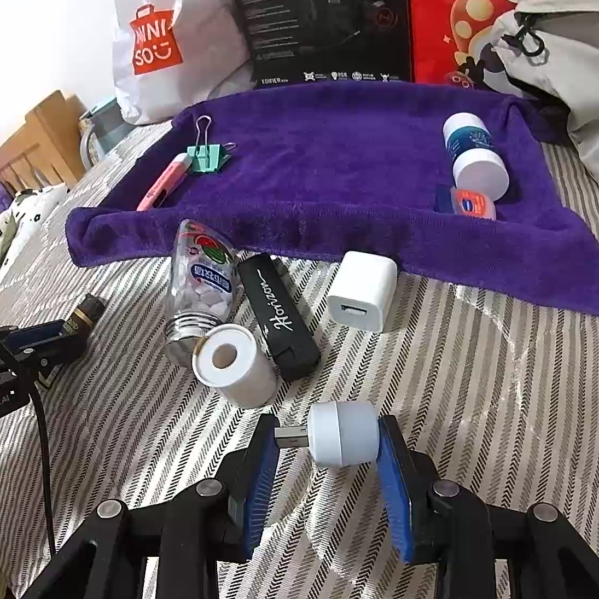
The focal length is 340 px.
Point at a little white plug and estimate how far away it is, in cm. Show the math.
Location: (341, 434)
Edge pixels: (326, 402), (326, 466)
Size in pixels = 466 - 402 = 64 px
Physical size ≈ 2.1 cm
Distance = focal length · physical size / size in pixels = 340 · 2.1 / 64 = 11.2 cm
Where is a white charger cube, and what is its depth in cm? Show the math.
Location: (365, 283)
Edge pixels: (351, 327), (371, 254)
Size in pixels = √((371 - 351)² + (327 - 254)²) = 76 px
Physical size ≈ 3.6 cm
Distance = focal length · physical size / size in pixels = 340 · 3.6 / 76 = 16.1 cm
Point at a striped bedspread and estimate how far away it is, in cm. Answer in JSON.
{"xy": [589, 387], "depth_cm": 13.1}
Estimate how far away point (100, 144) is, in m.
0.432
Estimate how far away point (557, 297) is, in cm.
14.8
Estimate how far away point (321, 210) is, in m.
0.160
